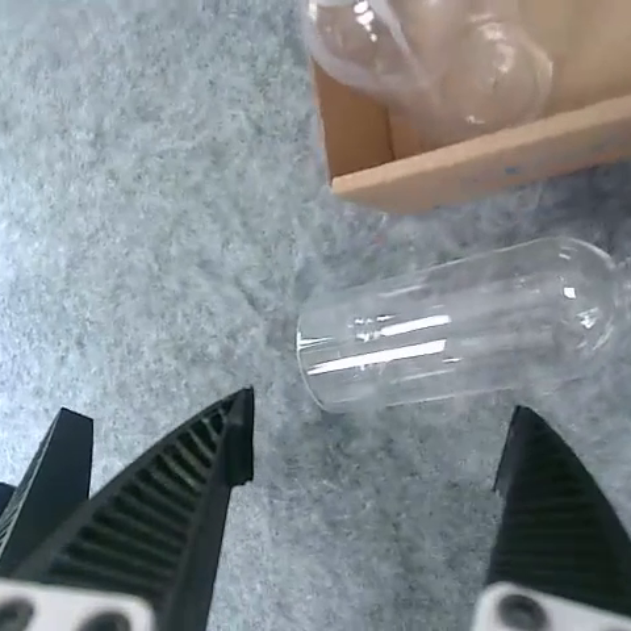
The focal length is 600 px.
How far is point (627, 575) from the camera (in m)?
0.081
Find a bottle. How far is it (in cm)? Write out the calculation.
Pixel: (527, 314)
Edges: (477, 256), (509, 388)
Size in the image = √((509 - 477)² + (388 - 256)²) = 136 px
Real size ≈ 4.7 cm
Depth = focal length · real size / size in the image = 600 · 4.7 / 136 = 20.7 cm
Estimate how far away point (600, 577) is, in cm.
8.0
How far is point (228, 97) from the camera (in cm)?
26.8
